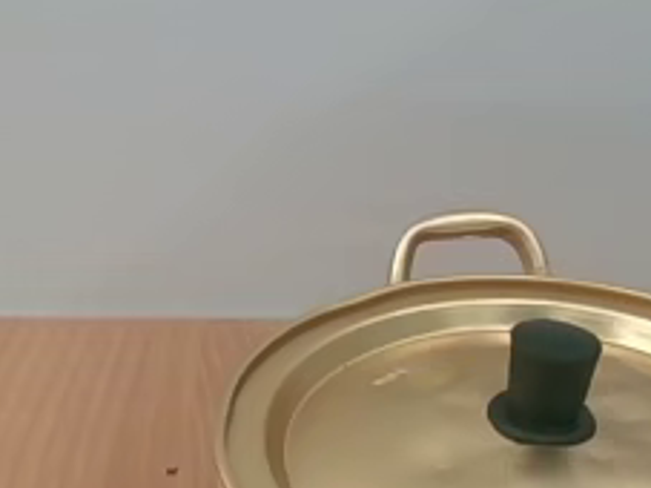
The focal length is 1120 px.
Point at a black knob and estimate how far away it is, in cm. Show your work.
Location: (540, 409)
Edges: (540, 442), (549, 319)
Size in pixels = sqrt((549 - 540)**2 + (442 - 319)**2) = 123 px
Real size ~ 3.0 cm
Distance from the camera = focal length * real size / size in pixels = 1120 * 3.0 / 123 = 27.3 cm
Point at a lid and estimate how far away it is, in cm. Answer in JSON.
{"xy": [506, 466], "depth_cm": 26.3}
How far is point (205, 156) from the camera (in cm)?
45.4
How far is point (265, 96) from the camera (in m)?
0.442
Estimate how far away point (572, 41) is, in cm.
43.5
